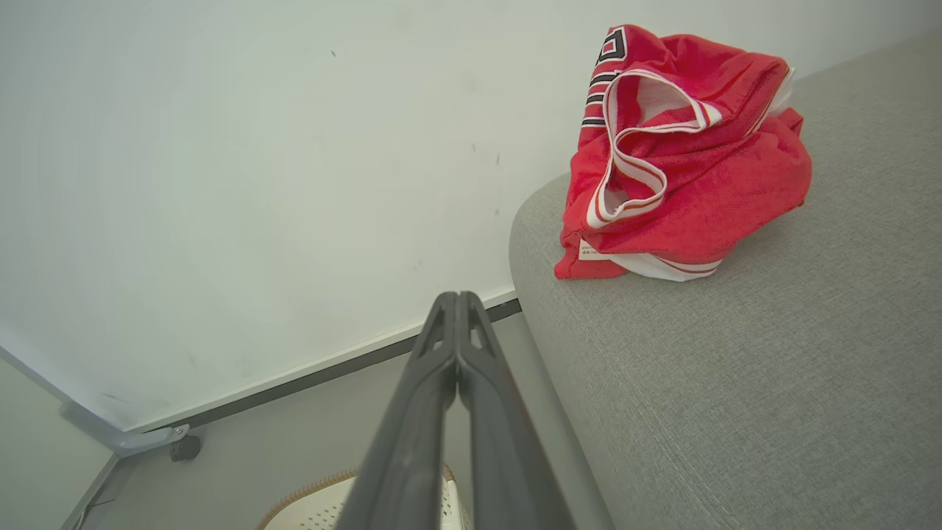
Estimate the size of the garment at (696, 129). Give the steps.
True size: about 17.3 cm
Endpoints: (674, 280), (710, 42)
Size in the image = sqrt((710 - 674)^2 + (280 - 42)^2) = 241 px
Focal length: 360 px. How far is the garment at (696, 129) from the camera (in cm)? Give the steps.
Distance from the camera = focal length * true size / size in the image = 360 * 17.3 / 241 = 25.8 cm
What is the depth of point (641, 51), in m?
0.279
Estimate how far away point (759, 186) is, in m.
0.222
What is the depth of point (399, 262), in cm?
72.4
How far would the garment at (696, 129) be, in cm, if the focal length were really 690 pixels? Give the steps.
Distance from the camera = focal length * true size / size in the image = 690 * 17.3 / 241 = 49.5 cm
